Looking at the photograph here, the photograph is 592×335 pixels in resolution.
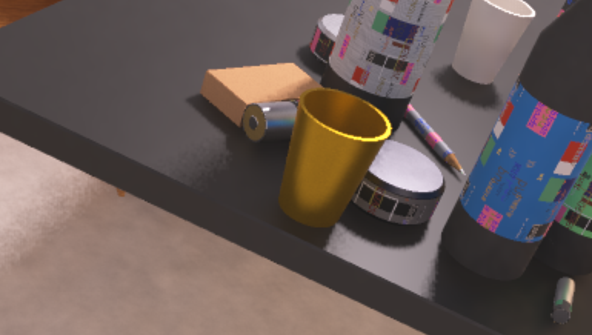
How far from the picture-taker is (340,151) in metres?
0.658

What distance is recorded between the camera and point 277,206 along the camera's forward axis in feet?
2.333

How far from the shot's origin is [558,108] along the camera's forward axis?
2.119ft

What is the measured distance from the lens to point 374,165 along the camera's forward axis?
29.22 inches

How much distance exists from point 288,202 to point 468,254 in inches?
5.90

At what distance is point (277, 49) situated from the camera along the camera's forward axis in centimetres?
96.1

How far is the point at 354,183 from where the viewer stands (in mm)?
686

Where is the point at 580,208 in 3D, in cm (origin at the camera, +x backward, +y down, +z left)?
(-73.6, 3.3, -23.3)

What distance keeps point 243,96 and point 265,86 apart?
0.115ft

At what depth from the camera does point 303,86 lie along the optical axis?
0.850 m

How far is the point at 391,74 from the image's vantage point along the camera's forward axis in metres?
0.837

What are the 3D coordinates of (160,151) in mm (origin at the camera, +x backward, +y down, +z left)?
(-726, -12, 105)

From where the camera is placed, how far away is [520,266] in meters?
0.722

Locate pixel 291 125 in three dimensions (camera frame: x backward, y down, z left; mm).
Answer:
(-782, -35, 3)

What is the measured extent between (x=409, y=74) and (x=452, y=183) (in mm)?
108
